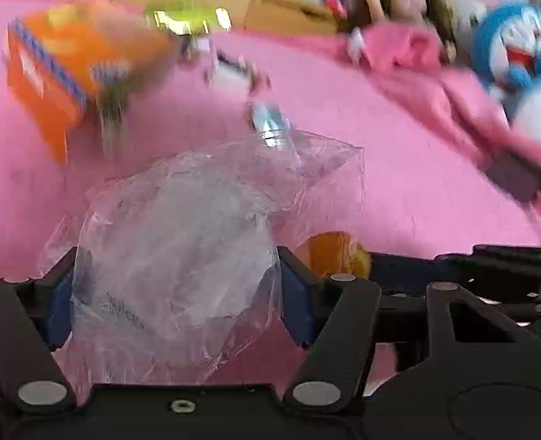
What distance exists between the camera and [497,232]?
1.365 ft

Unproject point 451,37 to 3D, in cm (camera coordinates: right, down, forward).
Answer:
(32.4, -29.5, 72.4)

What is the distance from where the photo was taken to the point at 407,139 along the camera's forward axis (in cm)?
54.0

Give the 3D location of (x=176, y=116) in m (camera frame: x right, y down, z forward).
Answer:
(-0.077, -0.085, 0.377)

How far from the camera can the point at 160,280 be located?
130 millimetres

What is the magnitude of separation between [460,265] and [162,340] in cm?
16.4

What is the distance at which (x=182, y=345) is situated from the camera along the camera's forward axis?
12.9 centimetres

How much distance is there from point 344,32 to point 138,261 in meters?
0.76

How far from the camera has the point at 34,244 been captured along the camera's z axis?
20.9 cm

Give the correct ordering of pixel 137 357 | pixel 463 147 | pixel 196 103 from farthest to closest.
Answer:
pixel 463 147 → pixel 196 103 → pixel 137 357

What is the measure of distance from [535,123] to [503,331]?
0.55 m

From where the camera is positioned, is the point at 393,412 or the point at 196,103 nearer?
the point at 393,412

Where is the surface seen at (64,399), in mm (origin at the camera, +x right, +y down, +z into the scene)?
(-28, 27, 59)

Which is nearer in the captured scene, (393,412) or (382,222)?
(393,412)

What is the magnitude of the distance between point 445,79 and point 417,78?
4.3 cm

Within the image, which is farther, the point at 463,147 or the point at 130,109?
the point at 463,147

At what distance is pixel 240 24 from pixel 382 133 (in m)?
0.35

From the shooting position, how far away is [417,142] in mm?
547

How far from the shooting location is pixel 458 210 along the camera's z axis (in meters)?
0.43

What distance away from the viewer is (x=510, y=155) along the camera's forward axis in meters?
0.50

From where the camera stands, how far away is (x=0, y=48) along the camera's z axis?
0.37m

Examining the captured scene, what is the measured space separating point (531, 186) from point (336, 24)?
47.6cm

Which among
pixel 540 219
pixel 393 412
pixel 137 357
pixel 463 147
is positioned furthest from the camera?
pixel 463 147
